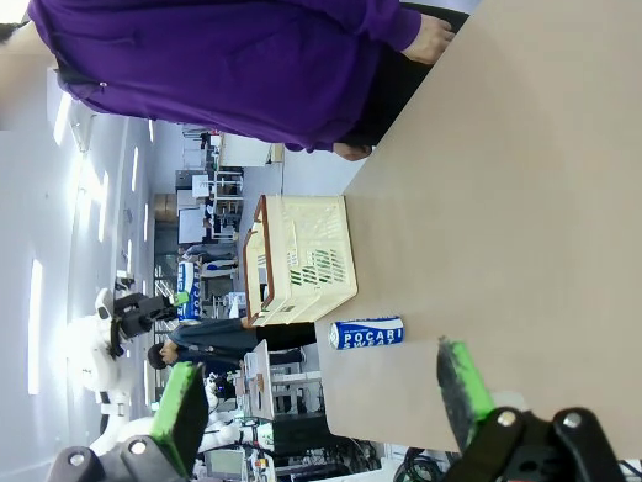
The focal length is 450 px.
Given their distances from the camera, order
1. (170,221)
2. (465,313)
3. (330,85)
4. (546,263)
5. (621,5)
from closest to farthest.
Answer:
(621,5), (546,263), (465,313), (330,85), (170,221)

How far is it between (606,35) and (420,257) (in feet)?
1.383

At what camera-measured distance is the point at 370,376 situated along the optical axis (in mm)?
840

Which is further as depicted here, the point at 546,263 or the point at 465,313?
the point at 465,313

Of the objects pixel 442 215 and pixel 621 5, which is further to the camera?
pixel 442 215

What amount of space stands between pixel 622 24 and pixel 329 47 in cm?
46.4

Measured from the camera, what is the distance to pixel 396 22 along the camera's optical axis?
24.97 inches

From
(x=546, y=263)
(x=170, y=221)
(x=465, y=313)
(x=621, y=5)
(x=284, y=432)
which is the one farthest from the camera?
(x=170, y=221)

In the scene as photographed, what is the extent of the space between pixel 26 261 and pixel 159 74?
2.920m

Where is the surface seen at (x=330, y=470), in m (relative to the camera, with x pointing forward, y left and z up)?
(2.329, -0.057, -1.300)

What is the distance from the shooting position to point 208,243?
15.982ft

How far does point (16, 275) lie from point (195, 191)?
2.455 meters

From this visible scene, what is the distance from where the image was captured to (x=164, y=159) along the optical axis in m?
4.830

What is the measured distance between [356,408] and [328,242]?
359 mm

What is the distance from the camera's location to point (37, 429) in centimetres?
264.1

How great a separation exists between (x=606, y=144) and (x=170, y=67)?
596mm

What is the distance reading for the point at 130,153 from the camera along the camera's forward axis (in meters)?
4.746

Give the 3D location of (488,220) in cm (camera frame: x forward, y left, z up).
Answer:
(51.8, -20.3, 2.5)

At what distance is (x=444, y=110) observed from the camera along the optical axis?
60.3 centimetres

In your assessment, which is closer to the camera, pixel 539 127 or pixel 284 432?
pixel 539 127

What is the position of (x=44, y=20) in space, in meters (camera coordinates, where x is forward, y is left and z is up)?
(0.552, 0.433, 0.347)

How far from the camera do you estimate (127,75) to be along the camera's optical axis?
0.630 meters

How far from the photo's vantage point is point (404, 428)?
70.1cm
